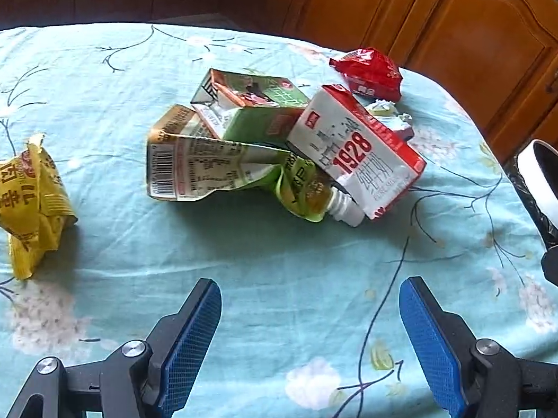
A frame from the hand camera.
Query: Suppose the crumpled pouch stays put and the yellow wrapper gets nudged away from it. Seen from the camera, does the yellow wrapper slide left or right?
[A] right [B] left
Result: [B]
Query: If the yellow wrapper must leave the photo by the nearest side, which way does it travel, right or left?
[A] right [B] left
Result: [B]
